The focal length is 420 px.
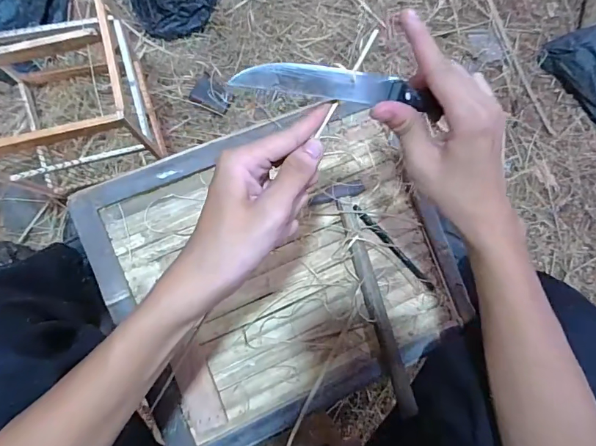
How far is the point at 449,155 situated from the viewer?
1.003 ft

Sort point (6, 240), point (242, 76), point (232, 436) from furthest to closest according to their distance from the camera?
1. point (6, 240)
2. point (232, 436)
3. point (242, 76)

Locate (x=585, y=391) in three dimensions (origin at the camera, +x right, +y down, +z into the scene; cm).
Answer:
(21.8, 12.8, 32.0)

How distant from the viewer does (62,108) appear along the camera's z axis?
798 mm

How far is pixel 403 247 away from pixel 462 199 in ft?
0.736

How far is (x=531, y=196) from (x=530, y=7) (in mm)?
471

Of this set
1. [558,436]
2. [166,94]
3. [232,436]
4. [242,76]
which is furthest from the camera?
[166,94]

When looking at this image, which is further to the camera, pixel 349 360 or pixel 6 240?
pixel 6 240

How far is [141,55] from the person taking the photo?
0.864m

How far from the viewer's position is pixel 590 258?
0.899m

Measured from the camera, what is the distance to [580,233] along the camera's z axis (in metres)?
0.903

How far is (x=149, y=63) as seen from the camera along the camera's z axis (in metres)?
0.868

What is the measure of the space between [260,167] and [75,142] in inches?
26.22

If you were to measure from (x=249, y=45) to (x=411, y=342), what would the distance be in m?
0.703

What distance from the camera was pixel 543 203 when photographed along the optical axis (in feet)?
3.022

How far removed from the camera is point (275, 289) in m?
0.499

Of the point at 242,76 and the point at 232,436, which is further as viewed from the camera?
the point at 232,436

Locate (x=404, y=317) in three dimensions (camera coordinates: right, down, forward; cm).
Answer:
(13.1, 11.5, 51.6)

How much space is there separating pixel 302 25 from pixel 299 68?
2.386 feet

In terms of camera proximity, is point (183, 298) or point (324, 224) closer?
point (183, 298)

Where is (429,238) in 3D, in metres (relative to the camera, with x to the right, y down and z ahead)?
(0.166, 0.020, 0.534)

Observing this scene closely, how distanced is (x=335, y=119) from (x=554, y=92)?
0.722 meters

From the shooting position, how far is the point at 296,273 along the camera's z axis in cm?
50.9
